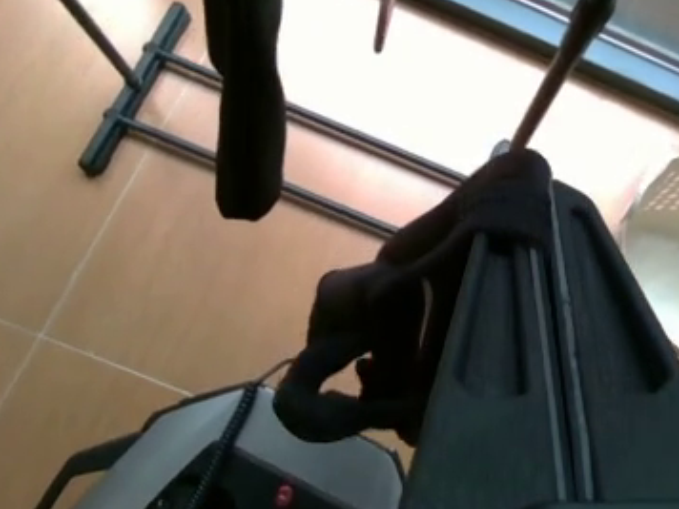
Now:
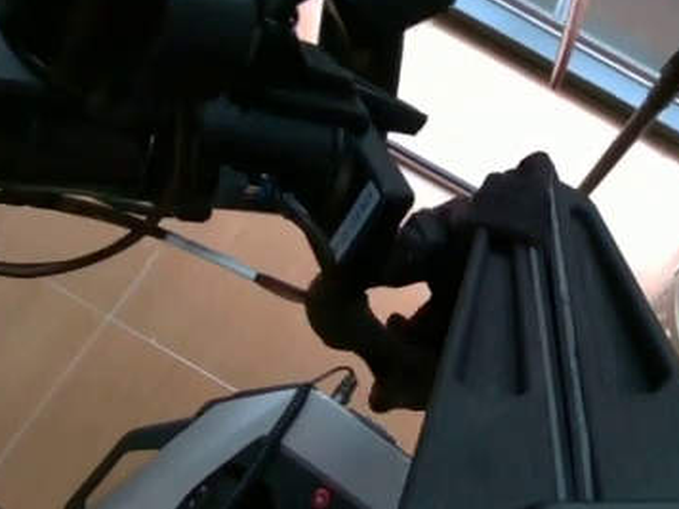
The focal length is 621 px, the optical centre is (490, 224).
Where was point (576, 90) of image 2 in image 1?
[507, 39]
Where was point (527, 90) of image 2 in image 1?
[455, 44]
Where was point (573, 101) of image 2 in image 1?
[504, 51]
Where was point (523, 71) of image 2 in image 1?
[449, 24]
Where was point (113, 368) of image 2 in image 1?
[52, 389]
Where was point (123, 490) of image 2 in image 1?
out of view
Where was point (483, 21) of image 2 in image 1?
out of view
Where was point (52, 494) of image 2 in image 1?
out of view
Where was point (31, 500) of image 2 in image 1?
out of view
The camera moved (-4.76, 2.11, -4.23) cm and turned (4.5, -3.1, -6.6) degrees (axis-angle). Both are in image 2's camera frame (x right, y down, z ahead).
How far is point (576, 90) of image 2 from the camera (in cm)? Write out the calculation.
In image 1: (507, 39)
Lens distortion: small
With the camera's turn undone = (507, 39) rotated by (-4.5, 3.1, 6.6) degrees = (558, 95)
Shift in x = 558 - 576 = -18 px
Pixels from centre = 558 - 490 = 68 px
Depth = (focal length * move right - pixels from centre * move ahead) / shift = (621 * (-4.76) - 68 * (-4.23)) / (-18) = (-2955.96 - (-287.64)) / (-18) = -2668.32 / (-18) = 148.2 cm
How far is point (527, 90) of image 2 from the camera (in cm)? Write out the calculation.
In image 1: (455, 44)
Lens distortion: small
With the camera's turn undone = (455, 44) rotated by (-4.5, 3.1, 6.6) degrees = (507, 95)
Shift in x = 507 - 527 = -20 px
Pixels from centre = 507 - 490 = 17 px
Depth = (focal length * move right - pixels from centre * move ahead) / shift = (621 * (-4.76) - 17 * (-4.23)) / (-20) = (-2955.96 - (-71.91)) / (-20) = -2884.05 / (-20) = 144.2 cm
